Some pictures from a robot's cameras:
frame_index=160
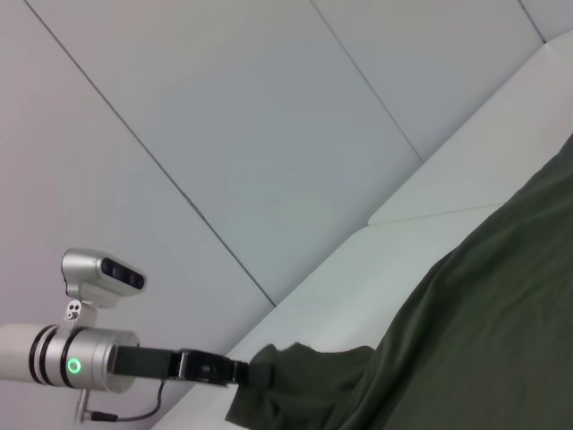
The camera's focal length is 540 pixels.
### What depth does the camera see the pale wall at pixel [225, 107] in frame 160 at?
That's 33.4in.

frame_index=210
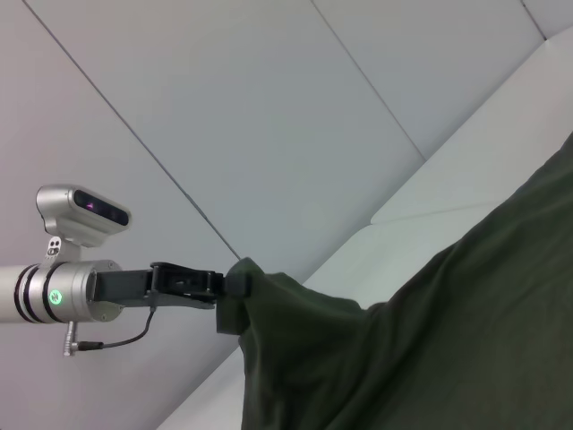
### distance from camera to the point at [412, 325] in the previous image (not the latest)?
Maybe 18.3in.

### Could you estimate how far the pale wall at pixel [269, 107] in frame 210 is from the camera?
The camera is 34.6in from the pale wall at pixel [269, 107] in frame 210.

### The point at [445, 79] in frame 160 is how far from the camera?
The depth is 40.0in.

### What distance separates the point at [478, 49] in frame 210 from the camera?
About 41.1in.

